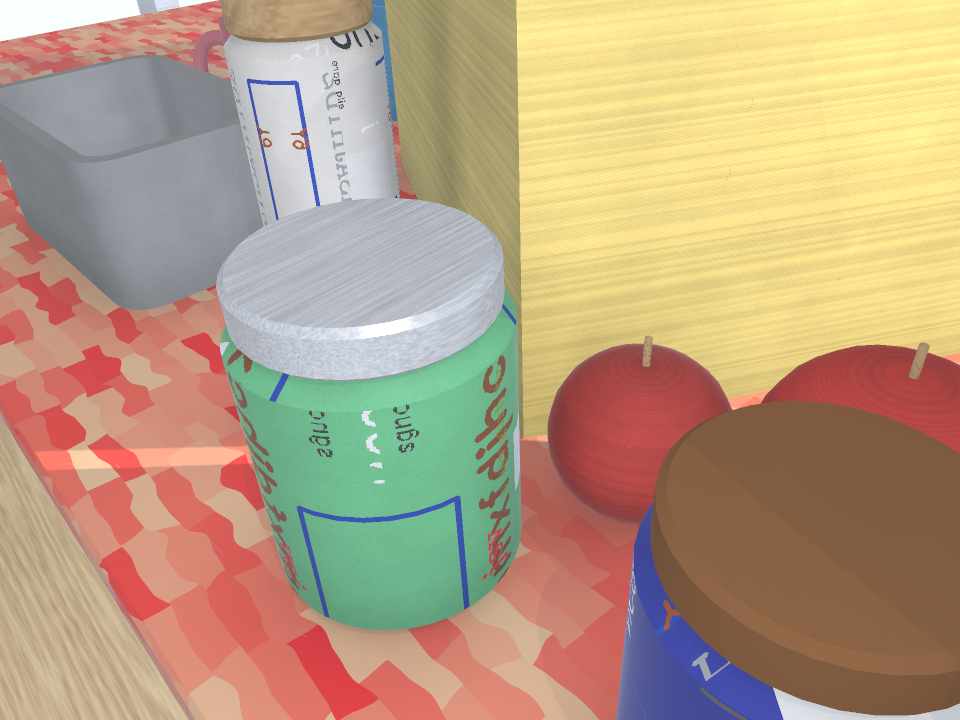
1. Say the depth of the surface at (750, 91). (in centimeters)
24.5 cm
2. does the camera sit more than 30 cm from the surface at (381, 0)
yes
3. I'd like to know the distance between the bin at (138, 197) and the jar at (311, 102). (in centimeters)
11.7 cm
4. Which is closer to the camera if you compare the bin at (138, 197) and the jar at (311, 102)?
the jar
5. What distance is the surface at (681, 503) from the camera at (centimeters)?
14.5 cm
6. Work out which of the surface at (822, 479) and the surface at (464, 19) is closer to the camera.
the surface at (822, 479)
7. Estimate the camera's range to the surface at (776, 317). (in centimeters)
30.1 cm
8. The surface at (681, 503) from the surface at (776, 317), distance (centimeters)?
17.9 cm
